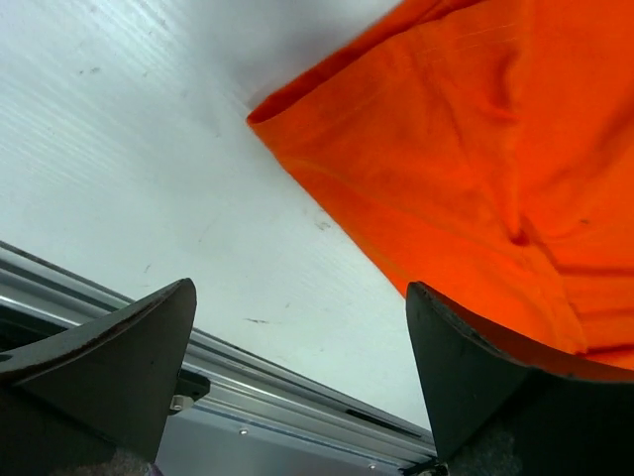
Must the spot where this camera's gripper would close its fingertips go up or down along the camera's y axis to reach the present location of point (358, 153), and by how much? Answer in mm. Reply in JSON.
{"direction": "up", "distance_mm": 63}

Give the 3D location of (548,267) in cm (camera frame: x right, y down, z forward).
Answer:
(17.5, 1.9, 29.0)

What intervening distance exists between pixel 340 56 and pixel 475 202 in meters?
0.12

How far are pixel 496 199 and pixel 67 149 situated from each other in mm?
239

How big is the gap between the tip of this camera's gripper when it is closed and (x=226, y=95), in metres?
0.10

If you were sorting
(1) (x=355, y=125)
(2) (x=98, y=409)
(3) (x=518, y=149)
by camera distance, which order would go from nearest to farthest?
(2) (x=98, y=409) → (1) (x=355, y=125) → (3) (x=518, y=149)

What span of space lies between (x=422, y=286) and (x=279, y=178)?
4.50 inches

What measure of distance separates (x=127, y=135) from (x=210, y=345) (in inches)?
7.54

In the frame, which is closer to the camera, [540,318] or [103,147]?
[103,147]

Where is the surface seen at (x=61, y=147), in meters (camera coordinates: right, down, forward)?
(-0.127, -0.048, 0.193)

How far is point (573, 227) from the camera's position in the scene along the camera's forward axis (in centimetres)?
26.4

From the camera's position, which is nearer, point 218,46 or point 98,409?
point 98,409

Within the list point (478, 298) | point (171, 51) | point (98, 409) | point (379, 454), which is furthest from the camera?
point (379, 454)

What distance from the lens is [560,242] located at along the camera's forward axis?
0.27 meters

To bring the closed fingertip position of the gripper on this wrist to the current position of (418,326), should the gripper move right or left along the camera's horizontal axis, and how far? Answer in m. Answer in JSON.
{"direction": "right", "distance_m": 0.040}

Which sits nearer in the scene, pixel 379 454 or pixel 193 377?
pixel 193 377

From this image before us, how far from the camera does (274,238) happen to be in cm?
25.0

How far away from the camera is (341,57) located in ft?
0.58

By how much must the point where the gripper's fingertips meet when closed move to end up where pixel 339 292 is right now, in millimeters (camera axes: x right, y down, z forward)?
(23, 20, 143)

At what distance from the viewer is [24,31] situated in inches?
6.24

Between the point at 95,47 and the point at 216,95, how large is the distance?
0.174 ft

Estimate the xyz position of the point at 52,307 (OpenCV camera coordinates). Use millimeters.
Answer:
(-185, 46, 272)

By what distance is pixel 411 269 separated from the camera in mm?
277

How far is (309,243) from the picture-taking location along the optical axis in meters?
0.26

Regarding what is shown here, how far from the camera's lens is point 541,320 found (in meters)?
0.34

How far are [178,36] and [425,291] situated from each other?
0.15 m

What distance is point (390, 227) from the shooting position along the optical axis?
0.804 ft
